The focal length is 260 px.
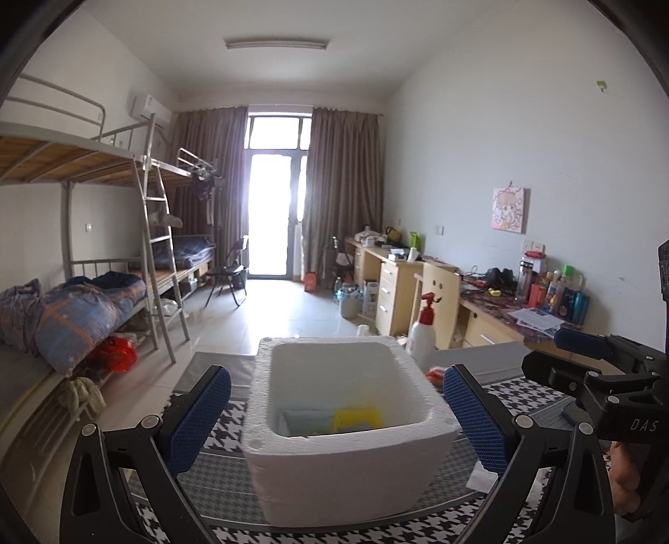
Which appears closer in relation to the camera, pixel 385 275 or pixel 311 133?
pixel 385 275

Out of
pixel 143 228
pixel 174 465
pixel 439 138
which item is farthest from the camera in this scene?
pixel 439 138

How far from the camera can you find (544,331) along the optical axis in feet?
2.47

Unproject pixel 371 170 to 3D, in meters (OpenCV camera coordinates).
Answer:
(0.529, -1.849, 3.632)

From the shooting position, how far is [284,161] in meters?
3.54

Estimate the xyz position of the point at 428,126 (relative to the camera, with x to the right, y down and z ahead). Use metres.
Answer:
(1.007, -1.801, 2.268)

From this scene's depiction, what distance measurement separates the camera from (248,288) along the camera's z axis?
3.45m

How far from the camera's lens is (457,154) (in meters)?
1.88

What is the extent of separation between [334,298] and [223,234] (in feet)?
6.16

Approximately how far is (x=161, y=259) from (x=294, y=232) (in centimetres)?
204.3

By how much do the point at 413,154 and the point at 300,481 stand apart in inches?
128.36

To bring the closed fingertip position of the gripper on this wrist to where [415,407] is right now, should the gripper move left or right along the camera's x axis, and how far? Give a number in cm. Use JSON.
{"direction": "right", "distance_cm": 7.8}

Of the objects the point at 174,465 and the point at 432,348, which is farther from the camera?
the point at 432,348

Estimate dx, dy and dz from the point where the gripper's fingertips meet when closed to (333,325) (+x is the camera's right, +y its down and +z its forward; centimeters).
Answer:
(-2.7, 30.7, 243.1)

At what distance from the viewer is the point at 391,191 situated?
11.154ft

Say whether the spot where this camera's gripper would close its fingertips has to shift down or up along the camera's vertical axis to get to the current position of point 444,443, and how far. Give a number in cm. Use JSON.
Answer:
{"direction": "down", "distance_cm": 9.1}

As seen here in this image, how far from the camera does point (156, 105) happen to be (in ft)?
6.73

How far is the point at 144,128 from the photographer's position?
2138 millimetres

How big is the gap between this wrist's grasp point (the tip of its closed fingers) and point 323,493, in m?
0.14

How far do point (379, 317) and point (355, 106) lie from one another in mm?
3287

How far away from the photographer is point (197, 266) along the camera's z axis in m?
2.81

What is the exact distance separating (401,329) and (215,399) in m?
2.08

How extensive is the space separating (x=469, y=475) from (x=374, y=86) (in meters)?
4.26

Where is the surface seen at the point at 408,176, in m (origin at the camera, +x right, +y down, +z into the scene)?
(0.886, -1.417, 2.881)

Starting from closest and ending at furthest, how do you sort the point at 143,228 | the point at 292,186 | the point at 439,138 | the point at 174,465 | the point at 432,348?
the point at 174,465, the point at 432,348, the point at 143,228, the point at 439,138, the point at 292,186

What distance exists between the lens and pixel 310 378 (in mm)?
311

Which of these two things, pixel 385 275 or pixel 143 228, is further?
pixel 385 275
